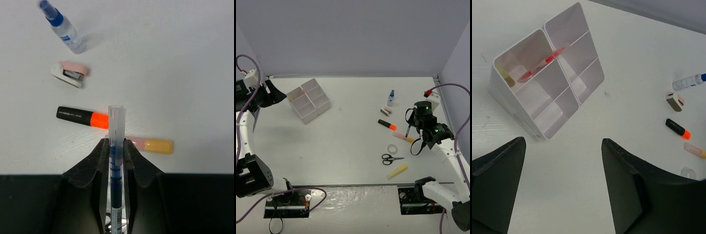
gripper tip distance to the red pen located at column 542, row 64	20.6 centimetres
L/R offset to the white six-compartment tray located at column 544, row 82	left: 4.9 centimetres
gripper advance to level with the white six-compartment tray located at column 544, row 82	22.2 centimetres
